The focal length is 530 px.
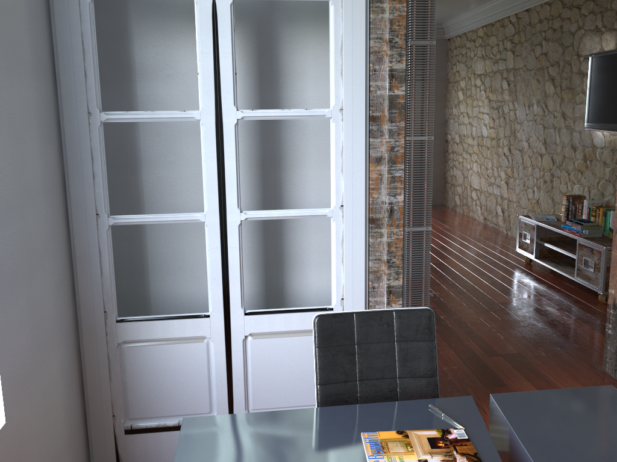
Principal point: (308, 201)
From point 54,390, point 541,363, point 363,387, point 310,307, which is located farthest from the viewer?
point 541,363

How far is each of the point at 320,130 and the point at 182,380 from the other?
1.33 meters

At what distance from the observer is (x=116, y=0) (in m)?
2.43

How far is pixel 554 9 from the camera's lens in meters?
5.78

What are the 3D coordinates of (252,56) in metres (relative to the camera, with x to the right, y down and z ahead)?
(-0.26, -0.69, 2.53)

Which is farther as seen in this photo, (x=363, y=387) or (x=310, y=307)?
(x=310, y=307)

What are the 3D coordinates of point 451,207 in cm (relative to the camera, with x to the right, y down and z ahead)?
(238, 11, 893)

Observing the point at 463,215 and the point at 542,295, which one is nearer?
the point at 542,295

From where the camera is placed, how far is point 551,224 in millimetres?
5163

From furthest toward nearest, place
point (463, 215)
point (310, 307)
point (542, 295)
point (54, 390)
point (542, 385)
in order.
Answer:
point (463, 215) > point (542, 295) > point (542, 385) > point (310, 307) > point (54, 390)

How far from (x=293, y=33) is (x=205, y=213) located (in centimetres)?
96

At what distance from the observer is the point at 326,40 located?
2.56m

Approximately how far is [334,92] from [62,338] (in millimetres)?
1487

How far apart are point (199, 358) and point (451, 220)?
6.13m

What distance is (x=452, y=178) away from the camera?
29.0 ft

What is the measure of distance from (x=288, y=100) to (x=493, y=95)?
5.44m

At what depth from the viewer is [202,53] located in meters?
2.17

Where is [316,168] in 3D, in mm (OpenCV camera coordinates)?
(40, -165, 2655)

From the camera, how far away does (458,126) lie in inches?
336

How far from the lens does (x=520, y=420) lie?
1.63 m

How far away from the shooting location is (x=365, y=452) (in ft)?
4.89

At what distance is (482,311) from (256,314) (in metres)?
2.56

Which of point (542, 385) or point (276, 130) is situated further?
point (542, 385)
